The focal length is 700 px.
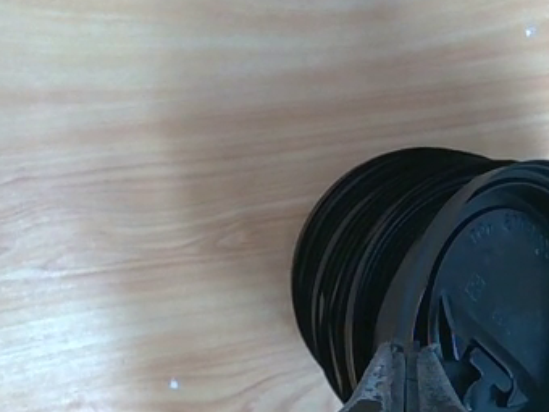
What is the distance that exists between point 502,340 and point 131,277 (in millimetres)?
125

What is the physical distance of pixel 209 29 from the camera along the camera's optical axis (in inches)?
9.40

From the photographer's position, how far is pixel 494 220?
0.187 metres

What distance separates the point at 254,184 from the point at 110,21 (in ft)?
0.217

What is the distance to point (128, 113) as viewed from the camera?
0.239 metres

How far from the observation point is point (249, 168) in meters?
0.247

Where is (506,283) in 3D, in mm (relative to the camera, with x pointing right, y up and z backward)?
(66, -22, -190)

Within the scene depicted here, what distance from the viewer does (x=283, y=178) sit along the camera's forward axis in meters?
0.249

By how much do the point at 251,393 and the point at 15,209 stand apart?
0.099 m

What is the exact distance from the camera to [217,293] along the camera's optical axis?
251mm

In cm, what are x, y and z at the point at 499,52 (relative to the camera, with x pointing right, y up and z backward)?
(8.3, 5.7, -25.5)

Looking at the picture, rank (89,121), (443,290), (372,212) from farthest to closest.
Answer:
1. (89,121)
2. (372,212)
3. (443,290)

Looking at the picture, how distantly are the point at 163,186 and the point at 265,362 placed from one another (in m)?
0.072

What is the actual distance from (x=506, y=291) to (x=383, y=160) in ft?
0.242

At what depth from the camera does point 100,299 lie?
0.804 ft

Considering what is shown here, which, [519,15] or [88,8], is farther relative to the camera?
[519,15]

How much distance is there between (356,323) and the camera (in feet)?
0.626

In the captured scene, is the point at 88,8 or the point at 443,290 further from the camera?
the point at 88,8

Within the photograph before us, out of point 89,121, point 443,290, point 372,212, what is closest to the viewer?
point 443,290

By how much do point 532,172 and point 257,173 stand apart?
0.322 feet

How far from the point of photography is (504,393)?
0.189m

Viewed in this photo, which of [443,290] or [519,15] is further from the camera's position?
[519,15]

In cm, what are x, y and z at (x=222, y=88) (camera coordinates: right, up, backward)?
(-1.6, 3.8, -24.2)
